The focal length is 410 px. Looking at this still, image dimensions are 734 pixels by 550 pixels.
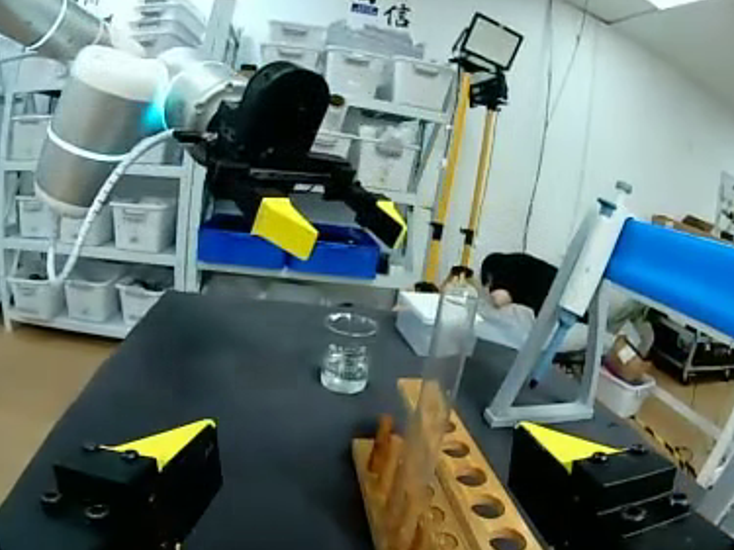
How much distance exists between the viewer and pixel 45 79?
147.2cm

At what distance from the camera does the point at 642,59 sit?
249.8cm

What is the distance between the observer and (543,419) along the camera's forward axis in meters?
0.463

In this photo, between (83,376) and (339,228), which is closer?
(83,376)

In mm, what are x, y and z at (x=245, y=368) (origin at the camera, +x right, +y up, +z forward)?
(-156, -120, 506)

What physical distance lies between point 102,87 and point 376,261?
1666 millimetres

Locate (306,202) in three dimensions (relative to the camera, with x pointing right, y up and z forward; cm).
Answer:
(-35.9, 43.0, 240.4)

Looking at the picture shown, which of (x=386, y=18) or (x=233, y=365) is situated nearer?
(x=233, y=365)

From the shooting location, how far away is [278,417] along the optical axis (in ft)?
1.361

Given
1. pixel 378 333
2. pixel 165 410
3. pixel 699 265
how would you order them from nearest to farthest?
1. pixel 699 265
2. pixel 165 410
3. pixel 378 333

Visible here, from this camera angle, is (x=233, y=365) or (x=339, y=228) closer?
(x=233, y=365)

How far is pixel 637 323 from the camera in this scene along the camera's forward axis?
8.714 ft

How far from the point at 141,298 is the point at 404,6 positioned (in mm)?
2255

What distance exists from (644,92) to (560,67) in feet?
3.058

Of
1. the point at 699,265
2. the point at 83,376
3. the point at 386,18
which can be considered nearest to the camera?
the point at 699,265

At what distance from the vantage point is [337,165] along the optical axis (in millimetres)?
353

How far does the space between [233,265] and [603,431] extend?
168.5 centimetres

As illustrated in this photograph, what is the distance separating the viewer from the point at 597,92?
251.7 cm

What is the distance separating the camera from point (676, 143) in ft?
8.997

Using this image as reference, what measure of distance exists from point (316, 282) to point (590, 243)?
1.970 meters

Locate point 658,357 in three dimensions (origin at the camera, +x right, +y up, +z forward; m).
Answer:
(2.401, -0.665, 2.734)

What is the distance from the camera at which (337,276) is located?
192.5cm

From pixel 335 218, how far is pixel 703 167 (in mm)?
3478
